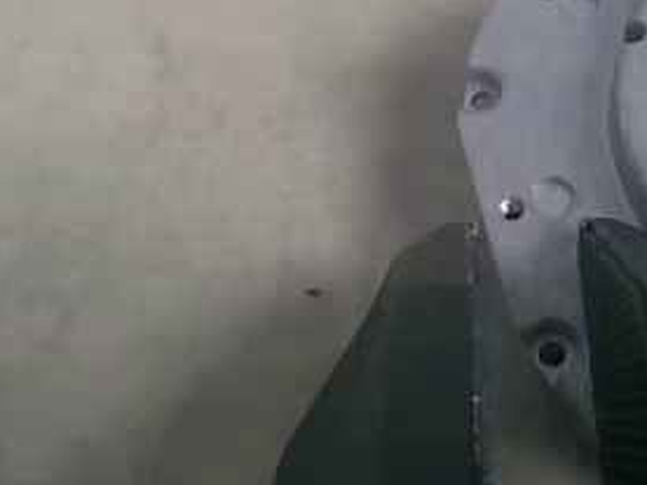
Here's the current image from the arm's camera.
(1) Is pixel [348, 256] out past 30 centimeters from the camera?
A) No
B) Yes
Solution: A
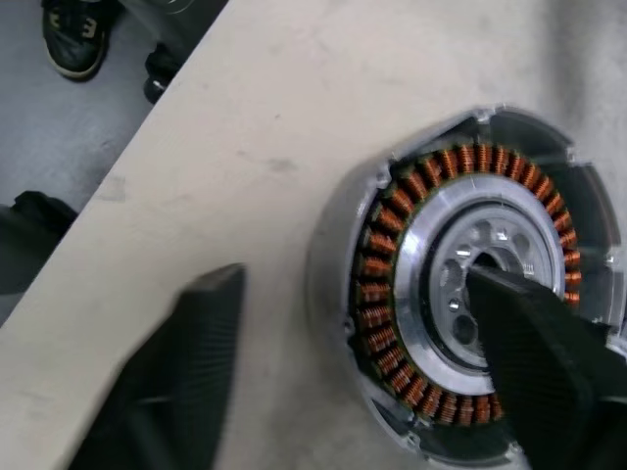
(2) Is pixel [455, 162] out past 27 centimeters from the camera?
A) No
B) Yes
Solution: A
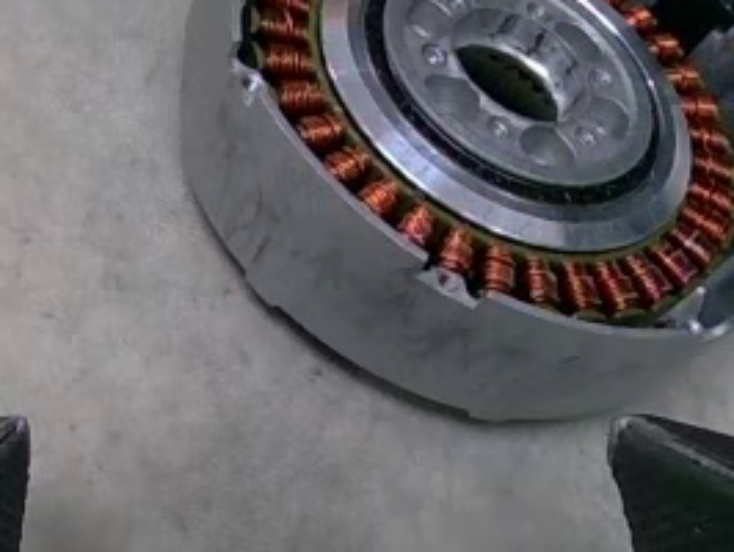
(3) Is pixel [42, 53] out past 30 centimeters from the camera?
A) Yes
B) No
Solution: B
